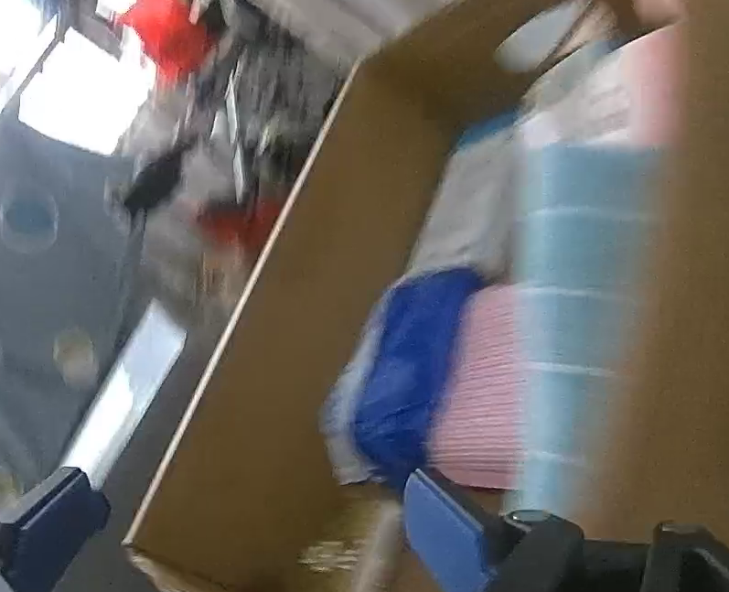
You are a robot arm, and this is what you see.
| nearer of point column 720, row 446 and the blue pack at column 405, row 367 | Point column 720, row 446. |
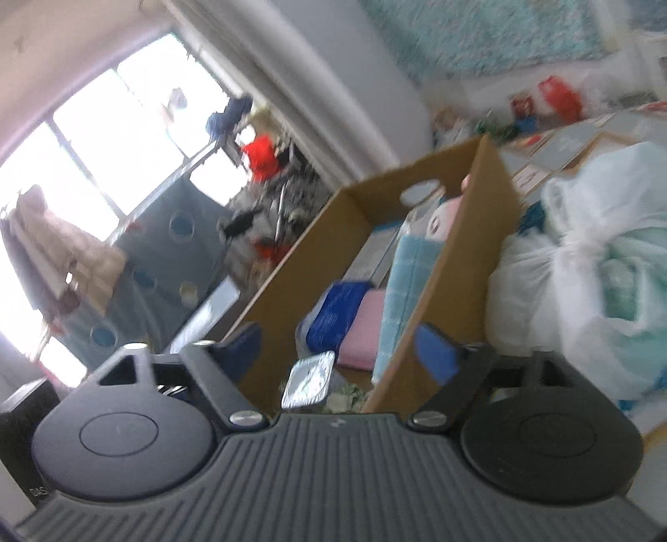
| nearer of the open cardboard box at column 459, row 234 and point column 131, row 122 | The open cardboard box at column 459, row 234. |
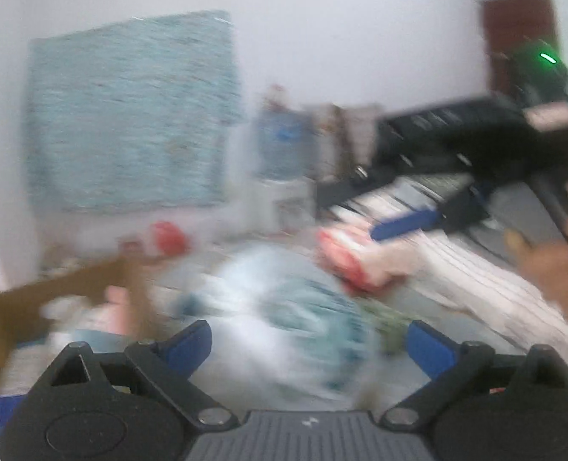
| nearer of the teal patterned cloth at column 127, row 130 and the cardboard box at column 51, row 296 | The cardboard box. |
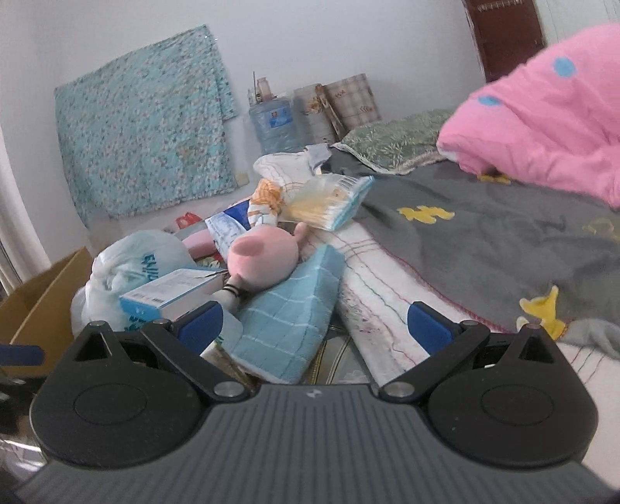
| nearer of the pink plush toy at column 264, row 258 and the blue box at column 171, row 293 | The blue box. |
